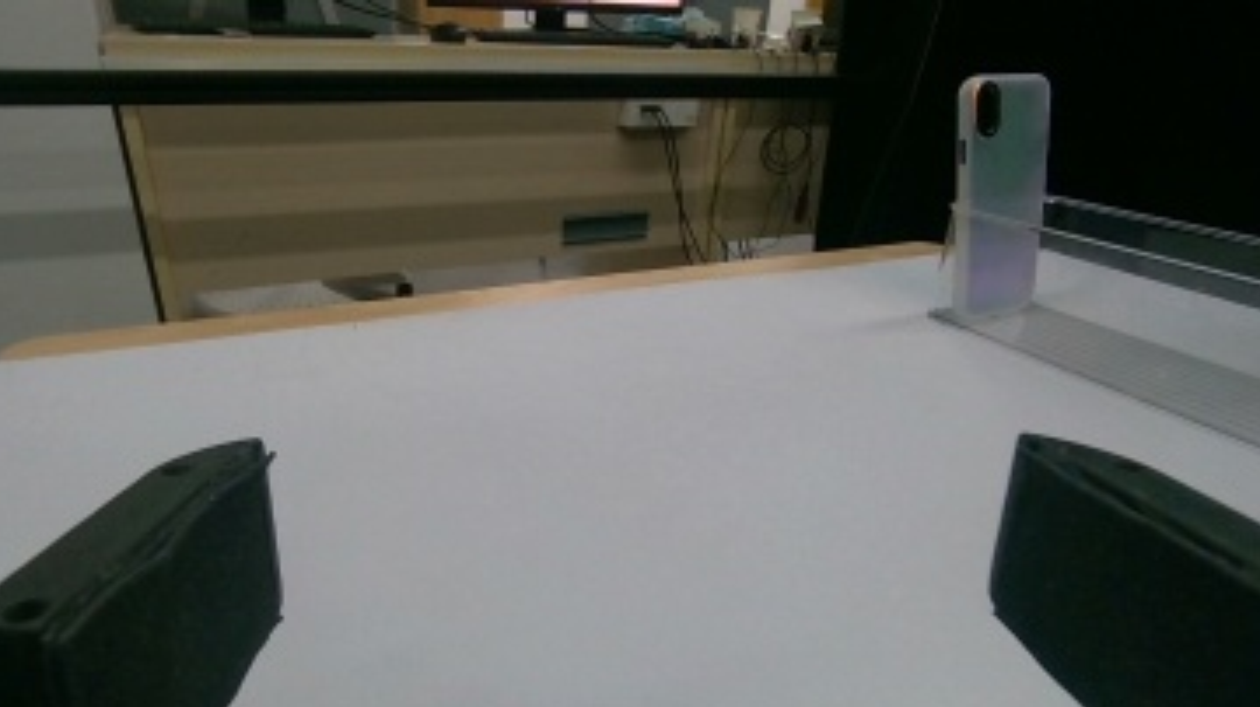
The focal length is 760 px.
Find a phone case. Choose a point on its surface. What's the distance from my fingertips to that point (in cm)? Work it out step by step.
Where the fingertips would meet: pixel (619, 470), depth ≈ 11.4 cm
Phone case: pixel (999, 127), depth ≈ 46.3 cm
Forward = object depth - fingertip depth = 46.3 - 11.4 = 34.9 cm
Right of the fingertips ≈ 26.3 cm
Down from the fingertips ≈ -18.7 cm
Total distance = √(forward² + right² + down²) = √(34.9² + 26.3² + (-18.7)²) = 47.5 cm
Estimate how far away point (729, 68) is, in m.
1.54
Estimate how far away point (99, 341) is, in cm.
47.0
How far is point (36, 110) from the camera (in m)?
1.17
